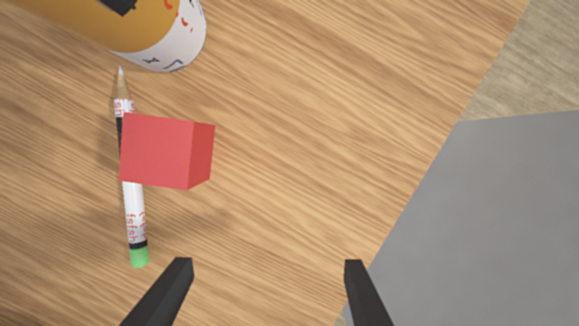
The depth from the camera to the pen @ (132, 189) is 154 mm.
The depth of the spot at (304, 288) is 170 mm.
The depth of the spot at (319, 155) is 160 mm.
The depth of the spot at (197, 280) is 170 mm.
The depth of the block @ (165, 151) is 125 mm.
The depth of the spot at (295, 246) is 167 mm.
